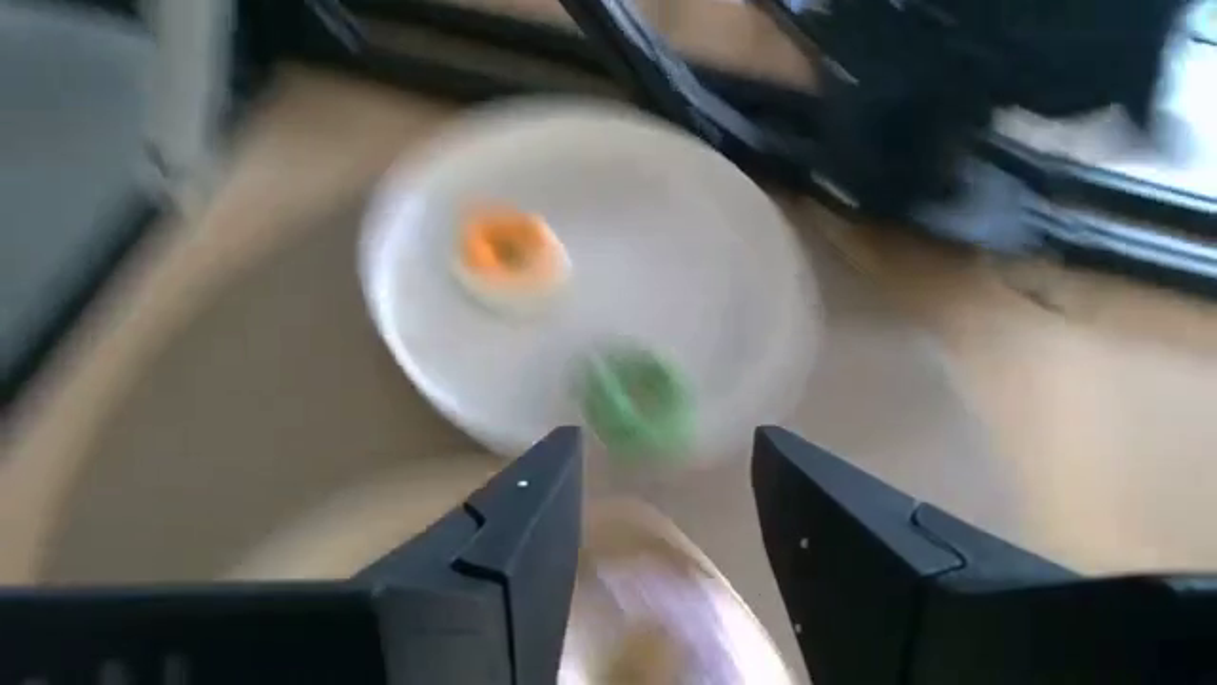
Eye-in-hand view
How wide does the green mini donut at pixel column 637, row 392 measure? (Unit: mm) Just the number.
45

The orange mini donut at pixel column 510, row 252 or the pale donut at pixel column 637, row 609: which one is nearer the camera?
pale donut

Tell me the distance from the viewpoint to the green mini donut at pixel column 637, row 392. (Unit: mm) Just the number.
250

